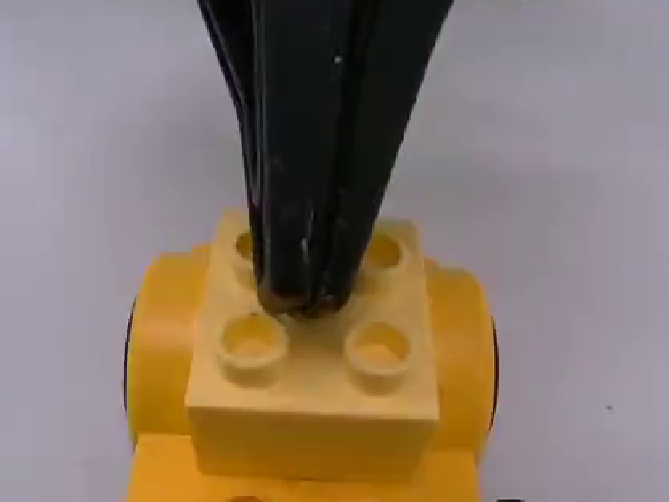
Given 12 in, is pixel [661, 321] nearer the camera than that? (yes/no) Yes.
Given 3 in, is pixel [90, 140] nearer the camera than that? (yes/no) No.
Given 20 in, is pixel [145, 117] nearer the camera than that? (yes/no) Yes.
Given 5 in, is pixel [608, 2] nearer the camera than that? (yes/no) No.
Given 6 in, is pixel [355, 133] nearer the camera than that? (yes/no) Yes.
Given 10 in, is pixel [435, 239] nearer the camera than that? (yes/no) Yes.
